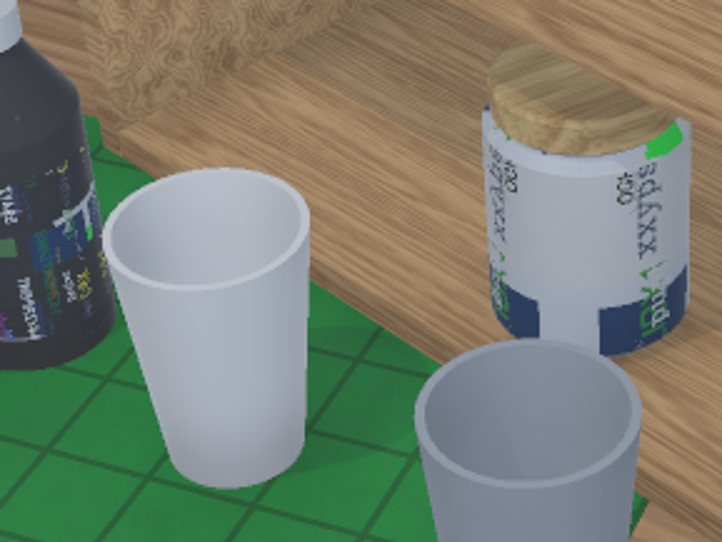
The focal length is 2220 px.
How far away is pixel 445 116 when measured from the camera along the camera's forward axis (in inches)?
37.63

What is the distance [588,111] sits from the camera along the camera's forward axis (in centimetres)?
75.7

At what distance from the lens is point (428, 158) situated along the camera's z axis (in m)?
0.931

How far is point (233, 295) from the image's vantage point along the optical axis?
734 mm

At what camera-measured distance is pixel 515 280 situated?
0.804 m

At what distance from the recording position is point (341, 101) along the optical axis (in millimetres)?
972

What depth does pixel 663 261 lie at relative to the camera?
794 millimetres

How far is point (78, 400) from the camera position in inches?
33.16
